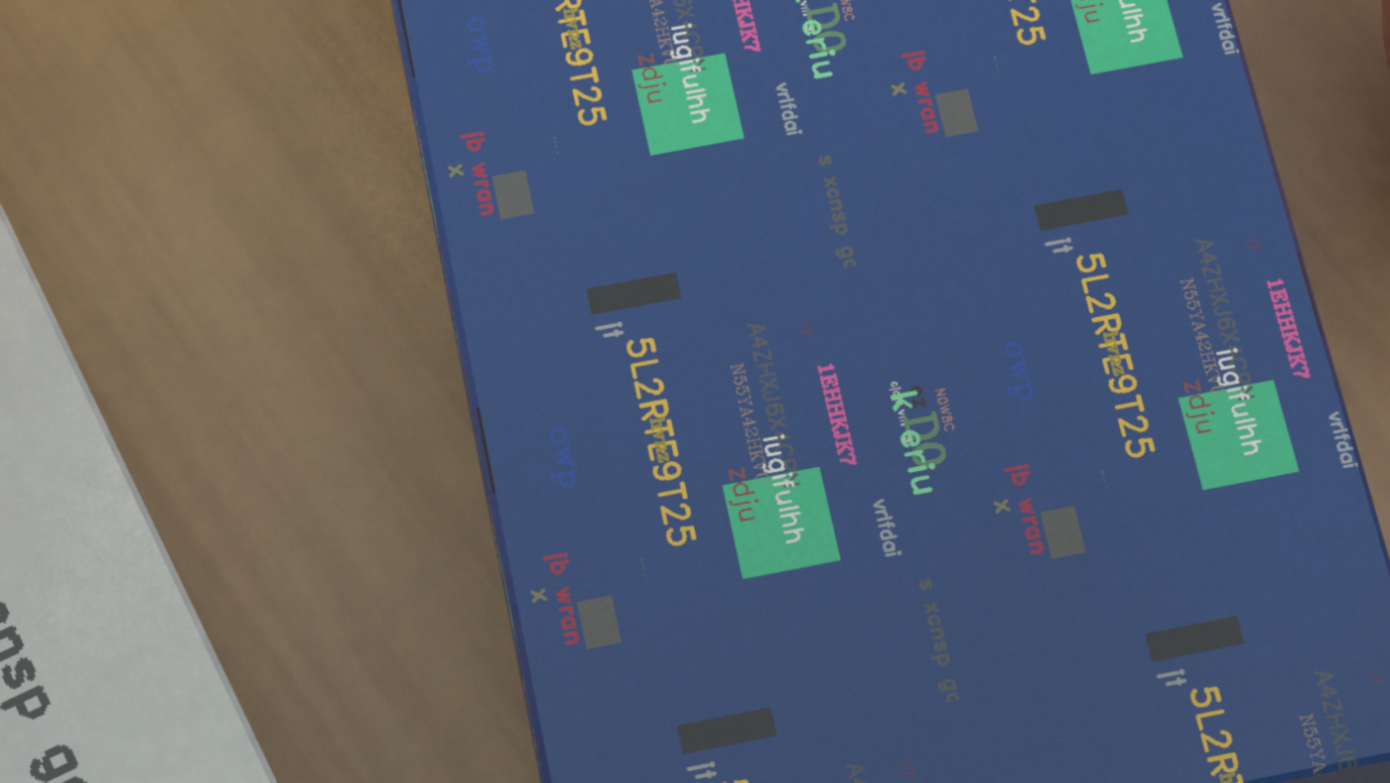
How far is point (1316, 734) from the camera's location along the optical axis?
0.411 m

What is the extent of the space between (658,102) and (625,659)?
0.239ft

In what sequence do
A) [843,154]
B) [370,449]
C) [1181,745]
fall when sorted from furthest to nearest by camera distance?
[370,449] → [843,154] → [1181,745]

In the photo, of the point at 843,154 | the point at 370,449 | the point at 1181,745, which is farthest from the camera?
the point at 370,449

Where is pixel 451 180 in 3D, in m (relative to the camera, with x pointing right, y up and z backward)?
(-0.030, 0.026, -0.436)

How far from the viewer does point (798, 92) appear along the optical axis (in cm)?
44.1

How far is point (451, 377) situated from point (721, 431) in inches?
3.24

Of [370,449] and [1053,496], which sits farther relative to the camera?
[370,449]

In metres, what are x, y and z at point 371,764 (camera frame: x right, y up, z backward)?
(-0.044, -0.051, -0.477)

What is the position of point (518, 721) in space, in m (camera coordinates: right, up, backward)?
(-0.024, -0.045, -0.479)

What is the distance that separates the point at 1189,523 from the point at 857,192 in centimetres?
5.9

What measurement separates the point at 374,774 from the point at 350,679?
0.046 feet

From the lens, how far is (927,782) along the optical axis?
1.341 ft

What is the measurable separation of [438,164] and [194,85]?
0.089 metres

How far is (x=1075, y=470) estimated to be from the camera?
423mm

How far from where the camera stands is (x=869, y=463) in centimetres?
42.3

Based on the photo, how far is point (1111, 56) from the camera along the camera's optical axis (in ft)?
1.452

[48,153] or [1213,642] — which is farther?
[48,153]

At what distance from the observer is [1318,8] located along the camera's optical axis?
51.8cm

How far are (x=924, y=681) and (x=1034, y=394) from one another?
3.9cm

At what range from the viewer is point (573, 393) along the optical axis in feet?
1.398

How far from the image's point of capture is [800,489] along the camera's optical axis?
42.2 centimetres
